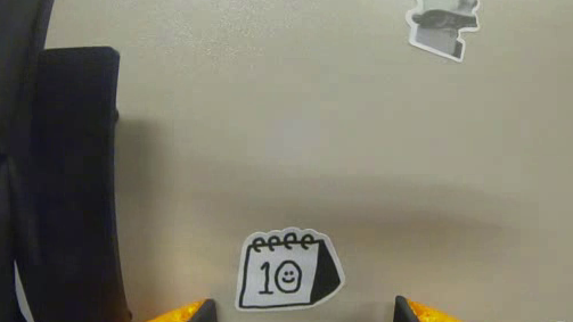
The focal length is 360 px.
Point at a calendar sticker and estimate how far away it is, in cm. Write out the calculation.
Location: (287, 270)
Endpoints: (240, 271), (341, 266)
Size in pixels = √((341 − 240)² + (271 − 266)²) = 101 px
Physical size ≈ 4.3 cm
Distance from the camera = focal length × physical size / size in pixels = 360 × 4.3 / 101 = 15.3 cm
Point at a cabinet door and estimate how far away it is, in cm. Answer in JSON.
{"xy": [360, 112], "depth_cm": 14.7}
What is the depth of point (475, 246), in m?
0.16
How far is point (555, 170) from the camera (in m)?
0.16
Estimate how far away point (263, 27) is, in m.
0.14
